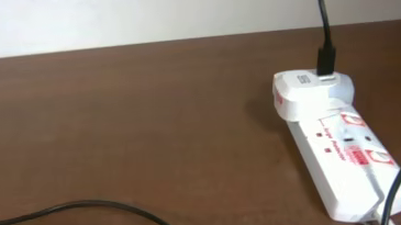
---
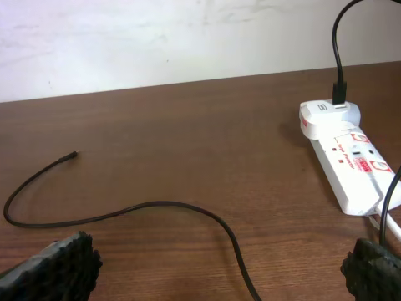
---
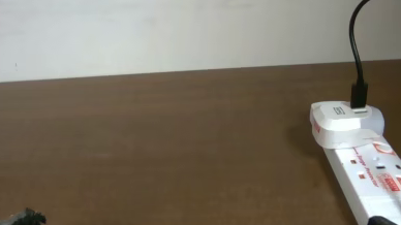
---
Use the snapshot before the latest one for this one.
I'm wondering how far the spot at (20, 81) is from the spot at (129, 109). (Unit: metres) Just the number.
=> 0.277
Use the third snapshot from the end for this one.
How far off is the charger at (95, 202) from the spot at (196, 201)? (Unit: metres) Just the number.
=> 0.090
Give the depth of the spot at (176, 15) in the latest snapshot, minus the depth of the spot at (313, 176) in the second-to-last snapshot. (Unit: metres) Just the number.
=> 0.261
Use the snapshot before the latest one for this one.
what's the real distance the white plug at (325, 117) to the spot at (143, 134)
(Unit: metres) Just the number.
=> 0.282
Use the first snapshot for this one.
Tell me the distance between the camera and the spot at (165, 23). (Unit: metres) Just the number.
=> 0.594
